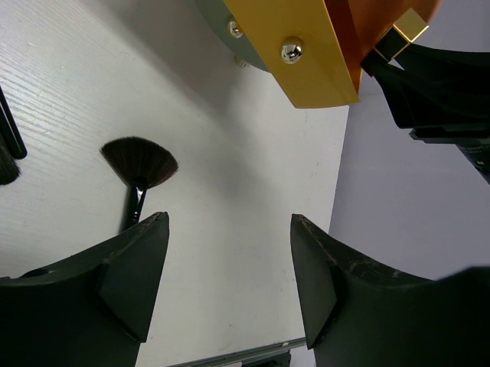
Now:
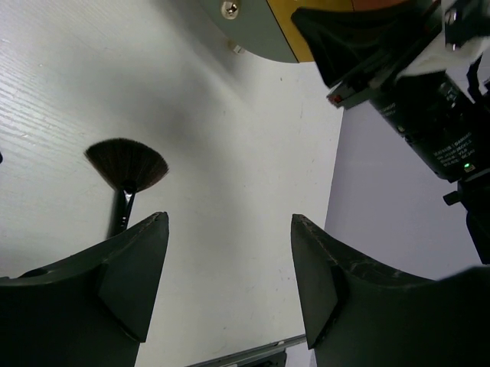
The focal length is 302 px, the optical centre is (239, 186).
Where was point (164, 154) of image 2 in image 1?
[174, 153]
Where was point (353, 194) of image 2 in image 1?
[357, 197]
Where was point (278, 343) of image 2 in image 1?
[282, 344]
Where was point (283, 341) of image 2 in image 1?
[288, 342]
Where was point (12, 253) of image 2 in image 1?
[33, 242]
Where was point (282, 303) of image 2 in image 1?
[286, 303]
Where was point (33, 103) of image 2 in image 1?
[54, 102]
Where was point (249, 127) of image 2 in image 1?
[255, 129]
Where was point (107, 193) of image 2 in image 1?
[120, 188]
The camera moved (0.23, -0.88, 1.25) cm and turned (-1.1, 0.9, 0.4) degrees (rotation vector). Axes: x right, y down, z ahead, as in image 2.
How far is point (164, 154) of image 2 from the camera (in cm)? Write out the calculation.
Same point in image 1: (174, 153)
Lens distortion: small
With the camera's turn undone = (174, 153) rotated by (1.1, -0.9, -0.4) degrees = (169, 147)
Parallax in y = 147 − 154 = -7 px, too small to triangulate
Depth by eye ≈ 33.5 cm
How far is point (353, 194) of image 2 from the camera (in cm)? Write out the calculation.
Same point in image 1: (357, 197)
Lens distortion: small
With the camera's turn undone = (357, 197) rotated by (1.1, -0.9, -0.4) degrees = (352, 190)
Parallax in y = 190 − 194 = -4 px, too small to triangulate
Depth by eye ≈ 85.8 cm
